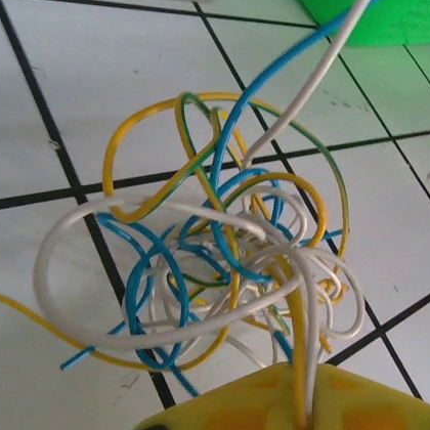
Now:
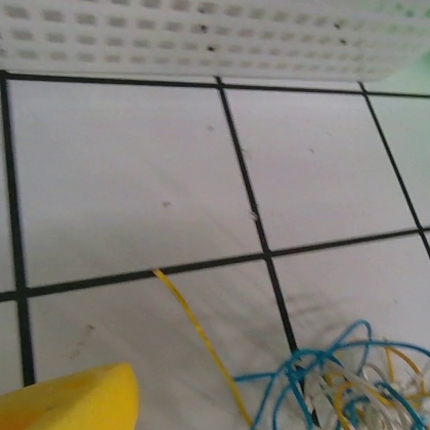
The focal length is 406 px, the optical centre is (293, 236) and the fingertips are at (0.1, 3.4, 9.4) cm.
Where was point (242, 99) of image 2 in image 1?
[27, 9]
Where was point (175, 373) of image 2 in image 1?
out of view
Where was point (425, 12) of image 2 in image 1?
out of view
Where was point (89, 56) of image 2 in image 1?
out of view
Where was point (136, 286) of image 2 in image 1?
out of view
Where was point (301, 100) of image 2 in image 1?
[117, 17]
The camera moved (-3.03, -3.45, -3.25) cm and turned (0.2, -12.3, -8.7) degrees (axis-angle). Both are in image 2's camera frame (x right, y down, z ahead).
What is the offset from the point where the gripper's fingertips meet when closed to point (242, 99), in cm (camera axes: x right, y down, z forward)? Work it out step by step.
Match in image 1: (27, 9)
Lens distortion: small
Corrected for the turn = (27, 9) rotated by (-0.2, 12.3, 8.7) degrees = (170, 5)
Disparity in y = 5 - 99 = -94 px
Pixels from centre = 5 - 236 = -231 px
Depth = (focal length · move down - pixels from centre · move ahead) / disparity = (406 · (-3.45) - (-231) · (-3.25)) / (-94) = (-1400.7 - 750.75) / (-94) = -2151.45 / (-94) = 22.9 cm
Right of the camera = (x - centre x) · depth / focal length = (242 - 293) · 22.9 / 406 = -2.9 cm
Down from the camera = (y - centre y) · depth / focal length = (99 - 236) · 22.9 / 406 = -7.7 cm
Offset = (right, down, depth) - fingertips = (-2.9, -7.7, 22.9) - (0.1, 3.4, 9.4) = (-3.0, -11.1, 13.5) cm
Between the fingers? no
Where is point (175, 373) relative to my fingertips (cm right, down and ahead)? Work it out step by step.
Match in image 1: out of view, so can't triangulate
Depth ≈ 15.8 cm
Right of the camera = (x - centre x) · depth / focal length = (175 - 293) · 15.8 / 406 = -4.6 cm
Down from the camera = (y - centre y) · depth / focal length = (373 - 236) · 15.8 / 406 = 5.3 cm
Offset = (right, down, depth) - fingertips = (-4.6, 5.3, 15.8) - (0.1, 3.4, 9.4) = (-4.7, 1.9, 6.4) cm
Between the fingers? no
